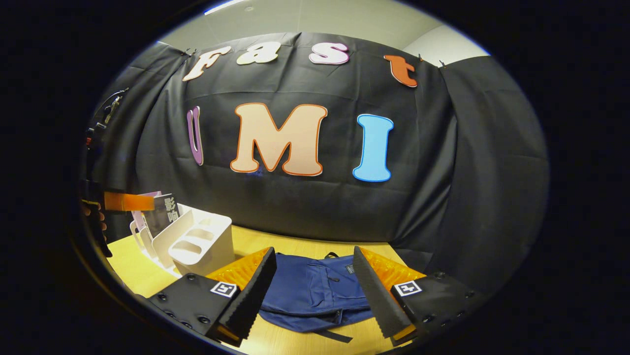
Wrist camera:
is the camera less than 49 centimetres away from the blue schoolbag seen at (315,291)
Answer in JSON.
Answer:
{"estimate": true}
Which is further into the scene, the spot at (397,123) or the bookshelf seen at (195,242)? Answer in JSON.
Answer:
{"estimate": "spot at (397,123)"}
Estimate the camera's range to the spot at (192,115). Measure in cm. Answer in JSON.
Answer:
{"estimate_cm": 45.6}
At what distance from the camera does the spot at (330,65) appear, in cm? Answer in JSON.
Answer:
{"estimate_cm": 50.3}
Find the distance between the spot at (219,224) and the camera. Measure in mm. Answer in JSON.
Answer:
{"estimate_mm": 341}
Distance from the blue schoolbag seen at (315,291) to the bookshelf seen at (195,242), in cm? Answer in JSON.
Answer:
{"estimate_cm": 29.9}
